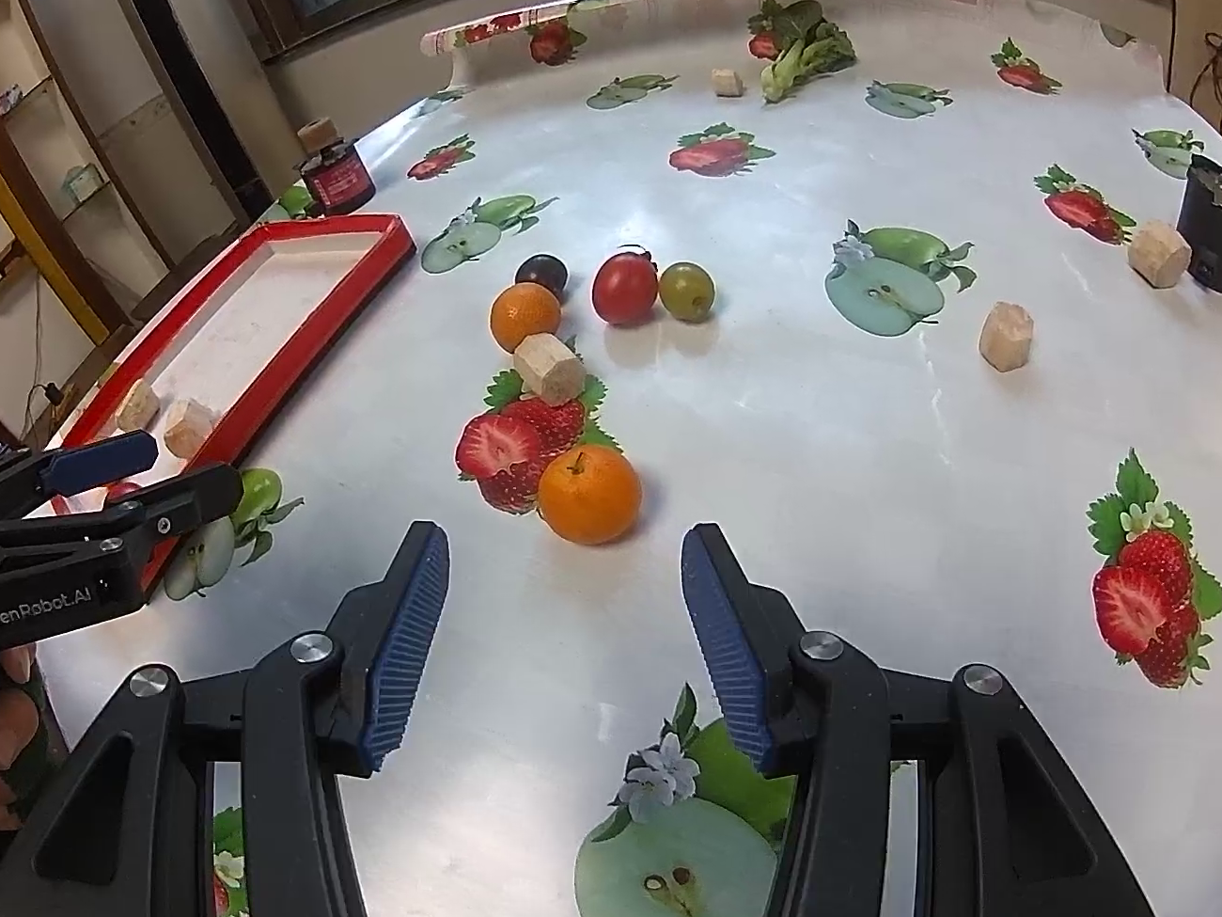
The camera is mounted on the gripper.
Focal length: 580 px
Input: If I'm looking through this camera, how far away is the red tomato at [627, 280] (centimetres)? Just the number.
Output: 26.0
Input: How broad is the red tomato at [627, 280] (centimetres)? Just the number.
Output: 3.0
